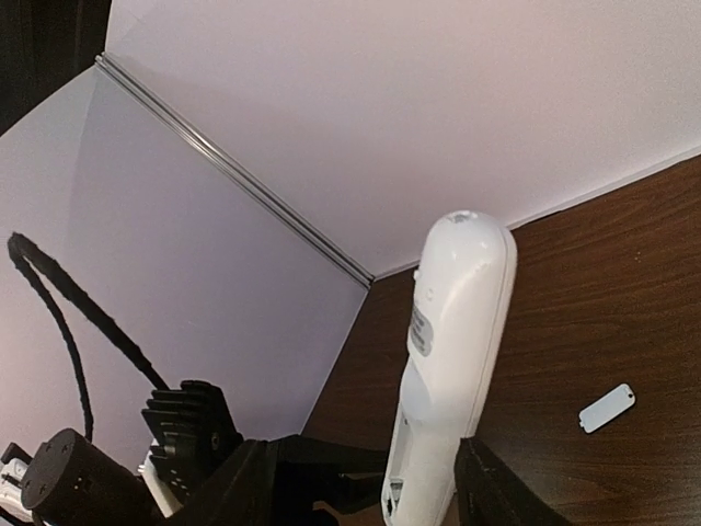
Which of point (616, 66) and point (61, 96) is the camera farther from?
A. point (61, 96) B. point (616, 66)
A.
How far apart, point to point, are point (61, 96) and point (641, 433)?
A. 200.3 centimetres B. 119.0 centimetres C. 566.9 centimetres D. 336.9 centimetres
B.
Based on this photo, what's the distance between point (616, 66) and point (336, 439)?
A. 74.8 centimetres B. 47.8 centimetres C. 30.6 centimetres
A.
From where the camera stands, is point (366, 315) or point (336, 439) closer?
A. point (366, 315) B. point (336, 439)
B.
